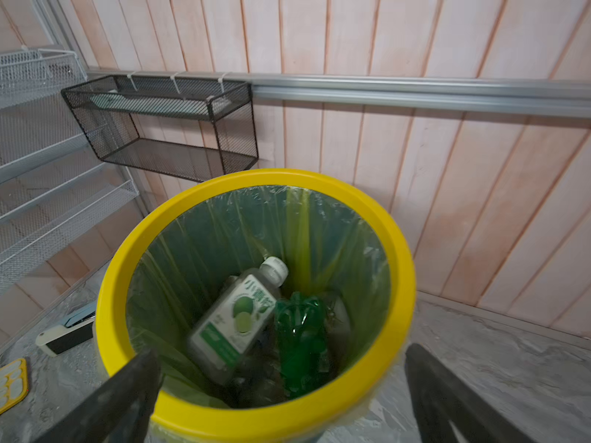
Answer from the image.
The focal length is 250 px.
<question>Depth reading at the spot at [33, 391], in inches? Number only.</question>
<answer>16.2</answer>
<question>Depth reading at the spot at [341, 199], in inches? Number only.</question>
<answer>11.8</answer>
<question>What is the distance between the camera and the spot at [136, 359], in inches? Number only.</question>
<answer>3.2</answer>
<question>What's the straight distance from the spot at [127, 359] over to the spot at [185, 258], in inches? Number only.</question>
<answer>6.0</answer>
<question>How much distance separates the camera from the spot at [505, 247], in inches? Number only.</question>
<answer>18.1</answer>
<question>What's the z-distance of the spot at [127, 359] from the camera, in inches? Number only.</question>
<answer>6.4</answer>
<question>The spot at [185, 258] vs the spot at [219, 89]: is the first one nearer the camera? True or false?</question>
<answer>True</answer>
